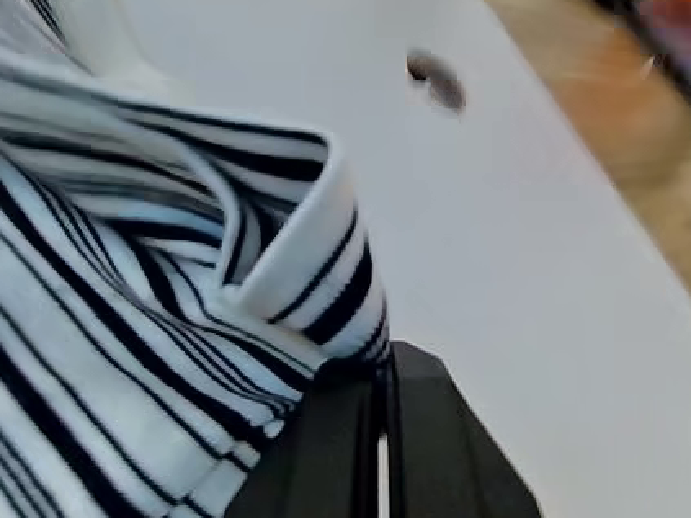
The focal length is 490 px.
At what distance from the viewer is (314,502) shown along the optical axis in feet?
0.195

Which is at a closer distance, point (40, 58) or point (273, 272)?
point (273, 272)

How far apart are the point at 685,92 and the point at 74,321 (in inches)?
26.26

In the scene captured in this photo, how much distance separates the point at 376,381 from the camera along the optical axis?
0.081 metres

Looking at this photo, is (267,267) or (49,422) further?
(49,422)

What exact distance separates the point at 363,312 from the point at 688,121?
1.957 feet

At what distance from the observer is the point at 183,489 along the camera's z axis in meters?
0.114

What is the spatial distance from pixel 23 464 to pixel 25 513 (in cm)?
1.0

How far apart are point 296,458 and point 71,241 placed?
0.326 feet

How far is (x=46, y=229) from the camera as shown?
0.442 ft

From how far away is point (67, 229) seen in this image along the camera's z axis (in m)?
0.136

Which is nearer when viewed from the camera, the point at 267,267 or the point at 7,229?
the point at 267,267

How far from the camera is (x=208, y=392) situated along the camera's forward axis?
118 mm

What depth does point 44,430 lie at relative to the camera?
0.392 feet

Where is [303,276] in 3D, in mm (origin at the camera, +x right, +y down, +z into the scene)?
(-6, 3, 75)

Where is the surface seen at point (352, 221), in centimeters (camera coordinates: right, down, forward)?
(0.1, -0.6, 7.8)

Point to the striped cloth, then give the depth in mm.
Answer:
(97, 314), 132 mm

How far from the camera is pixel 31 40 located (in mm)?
187
